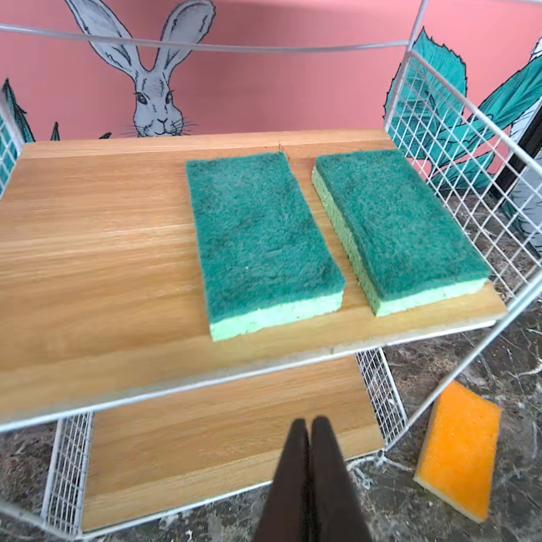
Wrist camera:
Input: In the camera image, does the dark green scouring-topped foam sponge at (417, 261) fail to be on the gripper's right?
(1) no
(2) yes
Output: (1) no
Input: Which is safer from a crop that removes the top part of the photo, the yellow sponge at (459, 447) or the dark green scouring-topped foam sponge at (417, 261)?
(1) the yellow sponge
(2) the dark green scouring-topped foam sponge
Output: (1) the yellow sponge
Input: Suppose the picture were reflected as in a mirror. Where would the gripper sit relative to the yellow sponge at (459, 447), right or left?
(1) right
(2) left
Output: (1) right
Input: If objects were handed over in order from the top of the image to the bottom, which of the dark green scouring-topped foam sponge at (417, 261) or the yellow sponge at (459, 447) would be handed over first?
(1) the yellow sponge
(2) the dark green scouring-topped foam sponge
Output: (2) the dark green scouring-topped foam sponge
